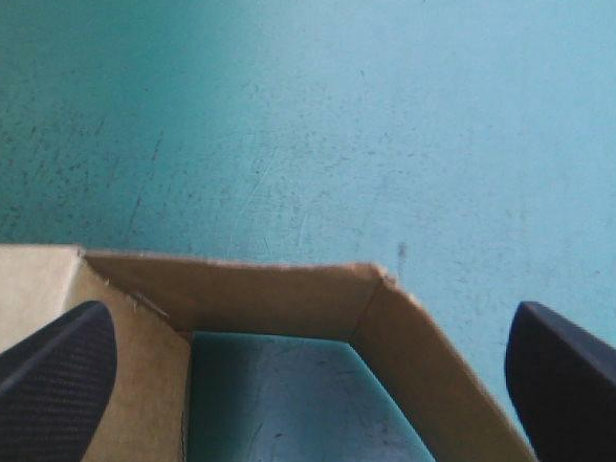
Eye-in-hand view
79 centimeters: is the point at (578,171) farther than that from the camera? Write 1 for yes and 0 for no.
0

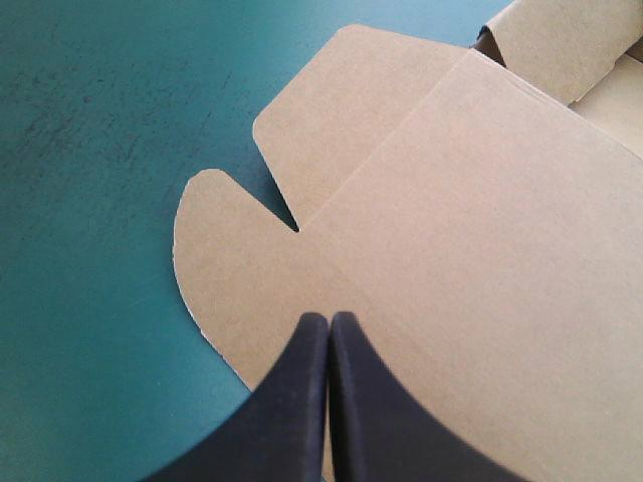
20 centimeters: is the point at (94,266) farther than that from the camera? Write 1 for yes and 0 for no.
1

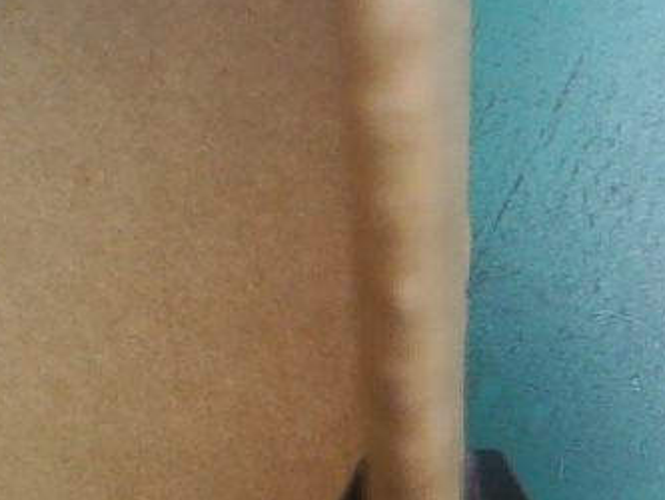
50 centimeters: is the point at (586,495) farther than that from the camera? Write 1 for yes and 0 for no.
0

